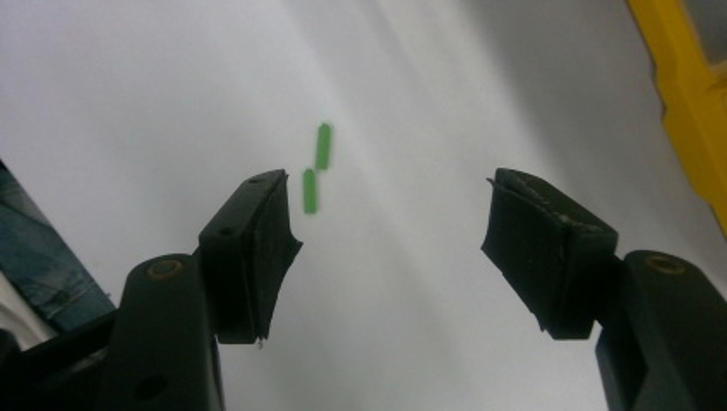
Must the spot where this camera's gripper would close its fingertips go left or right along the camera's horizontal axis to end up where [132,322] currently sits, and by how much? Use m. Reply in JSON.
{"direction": "left", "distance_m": 0.046}

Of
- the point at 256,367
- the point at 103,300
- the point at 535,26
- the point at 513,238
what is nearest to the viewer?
the point at 513,238

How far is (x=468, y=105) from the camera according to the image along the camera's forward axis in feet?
0.701

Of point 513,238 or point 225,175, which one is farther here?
point 225,175

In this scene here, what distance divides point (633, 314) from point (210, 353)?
0.071 meters

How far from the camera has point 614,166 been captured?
0.725 feet

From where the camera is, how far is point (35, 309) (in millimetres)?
311

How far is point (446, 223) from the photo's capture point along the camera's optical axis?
8.79 inches

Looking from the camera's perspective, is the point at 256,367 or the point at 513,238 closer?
the point at 513,238

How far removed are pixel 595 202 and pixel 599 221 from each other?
6.85 inches

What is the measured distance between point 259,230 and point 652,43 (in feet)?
0.767

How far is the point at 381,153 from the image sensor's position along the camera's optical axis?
0.708 ft

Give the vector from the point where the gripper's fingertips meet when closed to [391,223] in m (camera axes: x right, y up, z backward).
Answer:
(0.008, -0.004, -0.110)

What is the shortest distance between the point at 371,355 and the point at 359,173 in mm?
115

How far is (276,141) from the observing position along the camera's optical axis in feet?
0.698

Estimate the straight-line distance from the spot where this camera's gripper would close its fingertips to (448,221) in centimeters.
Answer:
11.9

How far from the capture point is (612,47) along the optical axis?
0.211m

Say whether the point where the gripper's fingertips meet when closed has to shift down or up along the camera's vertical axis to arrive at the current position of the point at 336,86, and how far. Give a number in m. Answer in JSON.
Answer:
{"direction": "up", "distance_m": 0.073}

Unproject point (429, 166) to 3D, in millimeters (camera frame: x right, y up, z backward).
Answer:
(39, 22, -218)

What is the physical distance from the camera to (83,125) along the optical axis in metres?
0.209

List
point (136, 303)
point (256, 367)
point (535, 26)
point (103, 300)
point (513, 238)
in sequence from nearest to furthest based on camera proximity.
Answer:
point (136, 303), point (513, 238), point (535, 26), point (256, 367), point (103, 300)

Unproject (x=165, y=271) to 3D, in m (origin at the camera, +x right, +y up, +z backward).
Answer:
(-0.038, -0.013, -0.072)

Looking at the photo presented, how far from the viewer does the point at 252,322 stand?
0.079 meters

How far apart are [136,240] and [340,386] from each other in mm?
154

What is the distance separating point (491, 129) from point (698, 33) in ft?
0.350

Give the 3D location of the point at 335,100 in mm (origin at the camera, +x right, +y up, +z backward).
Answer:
(-16, 59, -211)

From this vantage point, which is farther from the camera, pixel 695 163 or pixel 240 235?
pixel 695 163
